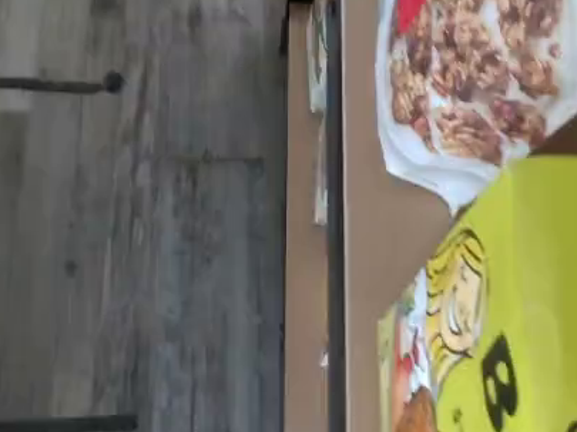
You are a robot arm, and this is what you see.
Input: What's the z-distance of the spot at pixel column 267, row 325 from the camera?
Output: I'd estimate 108.3 cm.
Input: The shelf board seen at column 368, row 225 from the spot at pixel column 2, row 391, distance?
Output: Straight line: 80.1 cm.
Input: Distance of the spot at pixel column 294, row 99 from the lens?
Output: It's about 113.2 cm away.
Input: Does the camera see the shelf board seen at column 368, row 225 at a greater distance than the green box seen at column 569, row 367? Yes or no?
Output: yes
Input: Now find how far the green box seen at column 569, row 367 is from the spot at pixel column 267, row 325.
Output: Roughly 91.0 cm.
